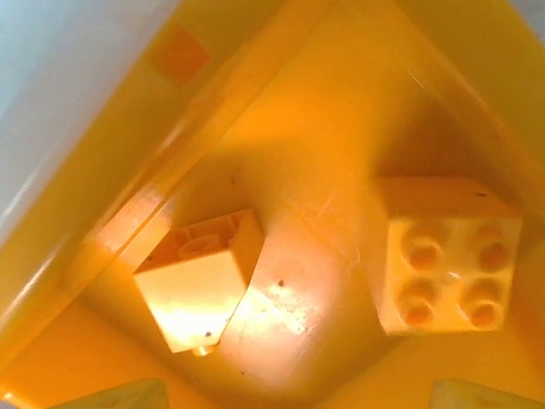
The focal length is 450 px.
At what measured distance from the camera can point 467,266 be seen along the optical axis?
0.106 metres

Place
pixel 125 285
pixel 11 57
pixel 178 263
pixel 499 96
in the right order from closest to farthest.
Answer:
pixel 499 96 < pixel 178 263 < pixel 11 57 < pixel 125 285

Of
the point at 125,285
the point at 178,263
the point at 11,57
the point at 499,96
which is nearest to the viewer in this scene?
the point at 499,96

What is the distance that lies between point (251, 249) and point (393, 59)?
0.070 meters

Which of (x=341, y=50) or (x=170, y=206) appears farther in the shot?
(x=170, y=206)

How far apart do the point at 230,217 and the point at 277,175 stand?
2.0 centimetres

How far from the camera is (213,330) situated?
0.131 m

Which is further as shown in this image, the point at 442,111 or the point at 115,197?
the point at 442,111

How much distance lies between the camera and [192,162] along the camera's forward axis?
0.142 m

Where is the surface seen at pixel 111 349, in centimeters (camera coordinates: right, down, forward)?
(-6.1, 5.5, 17.0)

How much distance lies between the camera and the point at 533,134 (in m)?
0.063

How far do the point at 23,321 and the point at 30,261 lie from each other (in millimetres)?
24

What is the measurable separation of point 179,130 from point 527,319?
0.356 ft

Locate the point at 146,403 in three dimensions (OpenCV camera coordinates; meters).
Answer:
(-0.023, 0.036, 0.081)

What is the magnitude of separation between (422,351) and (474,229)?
6.3cm

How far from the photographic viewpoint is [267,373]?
0.173 metres

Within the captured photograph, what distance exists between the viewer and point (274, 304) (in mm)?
162

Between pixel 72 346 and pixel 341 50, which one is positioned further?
pixel 72 346

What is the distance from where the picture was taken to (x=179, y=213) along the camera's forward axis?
155mm

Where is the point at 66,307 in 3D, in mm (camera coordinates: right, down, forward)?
(-76, 38, 168)

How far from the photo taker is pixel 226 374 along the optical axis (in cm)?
17.7

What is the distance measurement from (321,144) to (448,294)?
0.193ft

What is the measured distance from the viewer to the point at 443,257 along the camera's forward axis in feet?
0.348
